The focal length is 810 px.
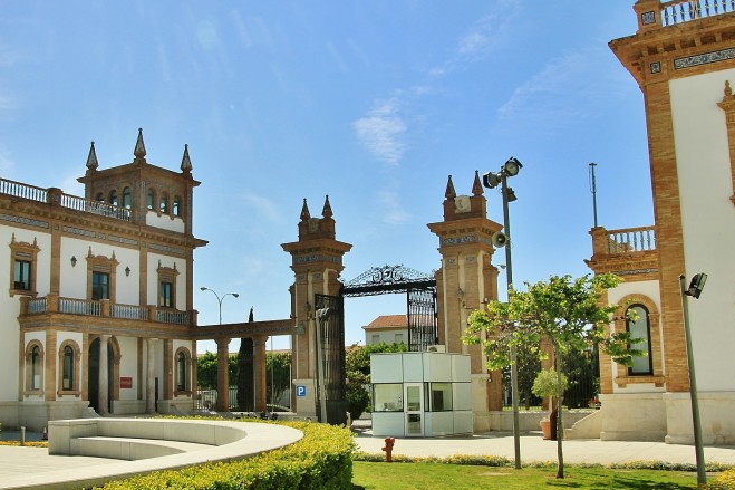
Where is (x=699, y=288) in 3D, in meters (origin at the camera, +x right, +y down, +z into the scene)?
(6.05, 0.81, 15.60)

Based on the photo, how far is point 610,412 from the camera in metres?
29.6

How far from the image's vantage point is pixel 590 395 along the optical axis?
1968 inches

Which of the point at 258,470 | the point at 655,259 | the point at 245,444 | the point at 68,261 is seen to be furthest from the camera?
the point at 68,261

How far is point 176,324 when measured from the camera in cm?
4475

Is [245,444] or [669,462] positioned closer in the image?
[245,444]

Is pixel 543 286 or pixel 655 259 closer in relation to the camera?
pixel 543 286

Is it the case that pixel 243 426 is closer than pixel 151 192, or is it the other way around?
pixel 243 426

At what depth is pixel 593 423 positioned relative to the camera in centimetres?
3115

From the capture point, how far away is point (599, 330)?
17882mm

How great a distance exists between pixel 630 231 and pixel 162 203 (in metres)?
27.1

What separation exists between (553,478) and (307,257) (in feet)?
73.7

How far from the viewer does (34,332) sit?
37.2 m

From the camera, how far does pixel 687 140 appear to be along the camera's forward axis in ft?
81.0

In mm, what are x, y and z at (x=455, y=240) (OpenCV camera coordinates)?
(3605, -171, 34359)

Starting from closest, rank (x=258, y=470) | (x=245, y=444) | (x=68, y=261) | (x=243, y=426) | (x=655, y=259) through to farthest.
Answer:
(x=258, y=470) → (x=245, y=444) → (x=243, y=426) → (x=655, y=259) → (x=68, y=261)

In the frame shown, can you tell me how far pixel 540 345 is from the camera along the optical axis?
70.9 ft

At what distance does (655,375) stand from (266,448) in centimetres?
2157

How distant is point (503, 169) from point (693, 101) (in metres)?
8.00

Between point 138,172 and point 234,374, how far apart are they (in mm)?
33295

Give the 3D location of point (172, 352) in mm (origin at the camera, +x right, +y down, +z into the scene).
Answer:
(-10965, 6020, 44806)

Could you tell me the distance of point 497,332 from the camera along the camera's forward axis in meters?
20.9

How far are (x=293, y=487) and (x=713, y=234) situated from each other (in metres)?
17.8
